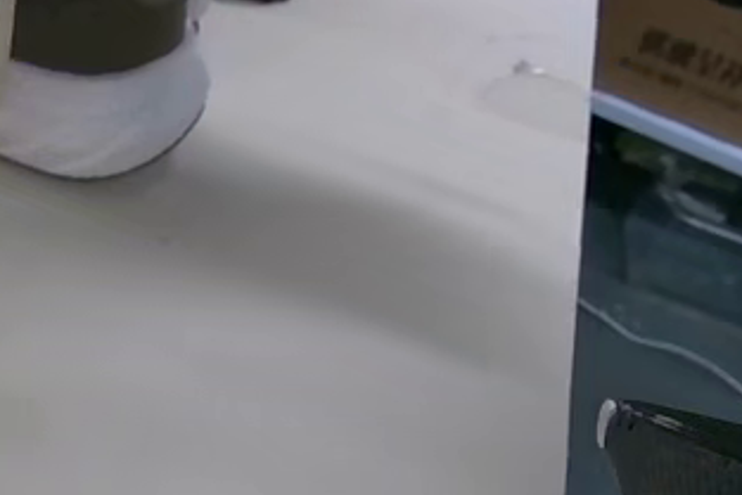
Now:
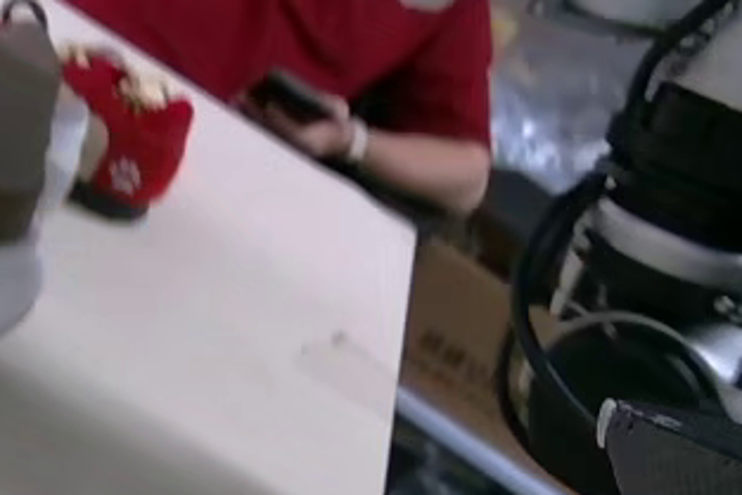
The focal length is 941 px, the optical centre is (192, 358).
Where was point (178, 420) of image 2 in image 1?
[360, 184]
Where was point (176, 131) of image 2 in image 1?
out of view
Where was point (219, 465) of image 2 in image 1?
[406, 219]
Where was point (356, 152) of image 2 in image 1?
out of view
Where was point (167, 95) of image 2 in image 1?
out of view
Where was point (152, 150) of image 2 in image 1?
out of view
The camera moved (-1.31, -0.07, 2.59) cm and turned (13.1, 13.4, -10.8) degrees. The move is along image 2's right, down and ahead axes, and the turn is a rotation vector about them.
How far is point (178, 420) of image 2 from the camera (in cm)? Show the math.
Same point in image 1: (360, 184)
Lens distortion: small
Corrected for the turn = (360, 184) rotated by (-13.1, -13.4, 10.8) degrees = (146, 415)
Disparity in x = 146 − 178 = -32 px
Pixels from centre = 146 − 192 = -46 px
Depth = (focal length × move right − pixels from centre × move ahead) ÷ disparity = (941 × (-1.31) − (-46) × 2.59) ÷ (-32) = (-1232.71 − (-119.14)) ÷ (-32) = -1113.57 ÷ (-32) = 34.8 cm
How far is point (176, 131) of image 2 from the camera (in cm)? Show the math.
Same point in image 1: out of view, so can't triangulate
Depth ≈ 47.1 cm
